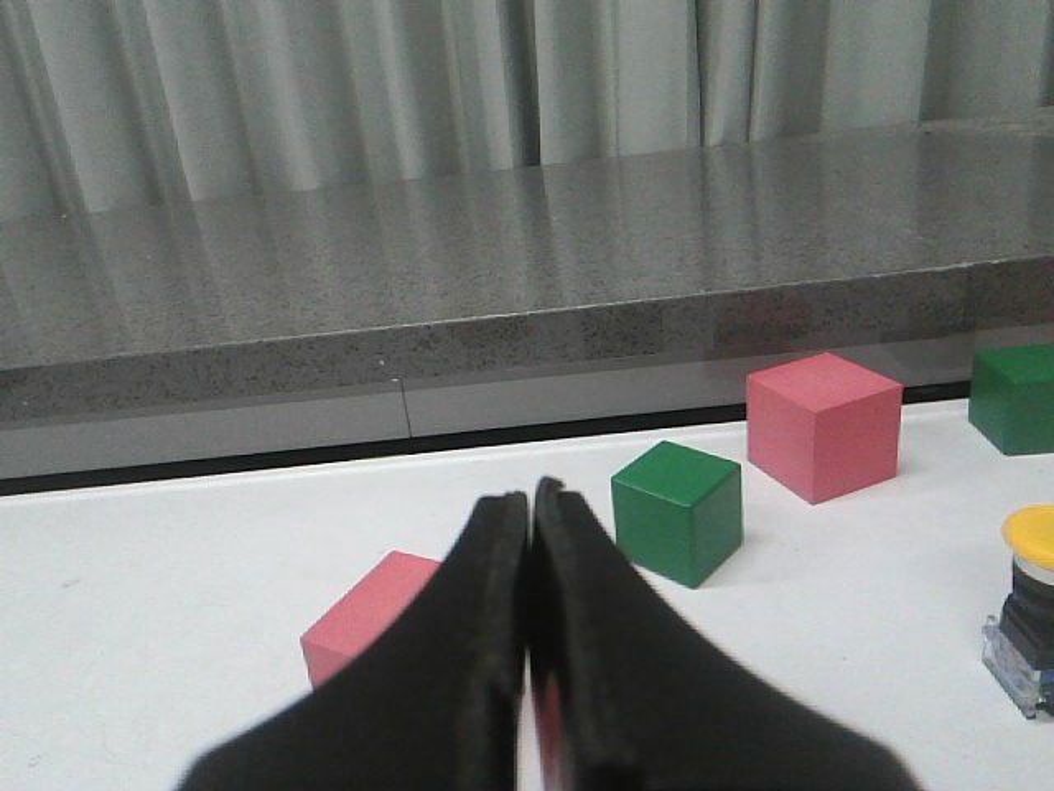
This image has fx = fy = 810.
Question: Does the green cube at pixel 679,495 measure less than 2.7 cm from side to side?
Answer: no

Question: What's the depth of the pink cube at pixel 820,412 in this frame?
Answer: roughly 43.9 cm

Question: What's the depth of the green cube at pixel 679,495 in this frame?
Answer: roughly 39.6 cm

